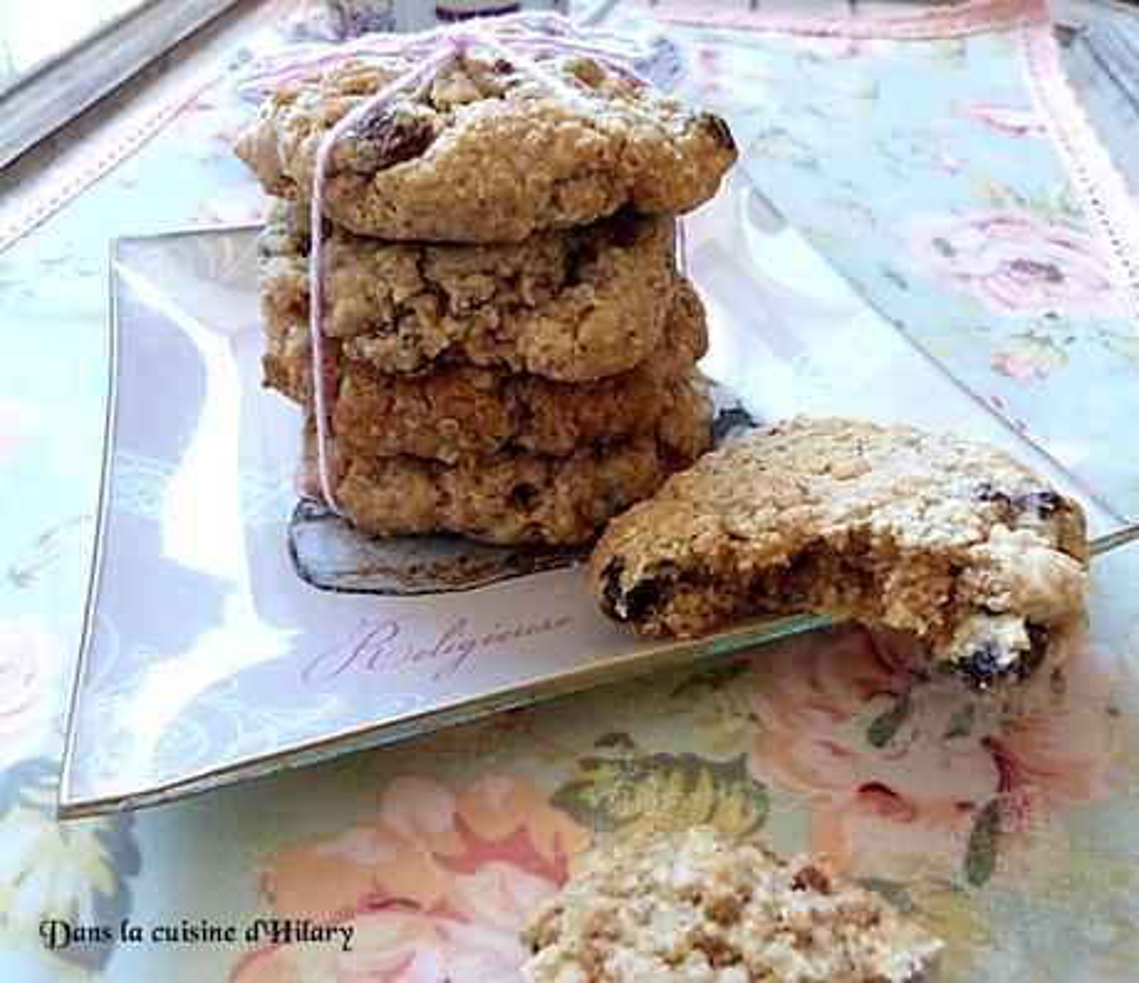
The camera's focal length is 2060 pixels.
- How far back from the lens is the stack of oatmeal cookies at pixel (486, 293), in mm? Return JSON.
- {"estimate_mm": 324}
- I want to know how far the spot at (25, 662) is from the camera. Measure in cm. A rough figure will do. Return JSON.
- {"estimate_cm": 34}
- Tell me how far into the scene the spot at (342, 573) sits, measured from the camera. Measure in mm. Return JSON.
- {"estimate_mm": 343}
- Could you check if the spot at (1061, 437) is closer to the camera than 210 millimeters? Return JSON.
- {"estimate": false}
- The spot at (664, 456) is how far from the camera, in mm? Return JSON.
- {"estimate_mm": 353}
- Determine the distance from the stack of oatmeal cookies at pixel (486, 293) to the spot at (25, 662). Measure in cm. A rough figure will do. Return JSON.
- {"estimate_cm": 10}
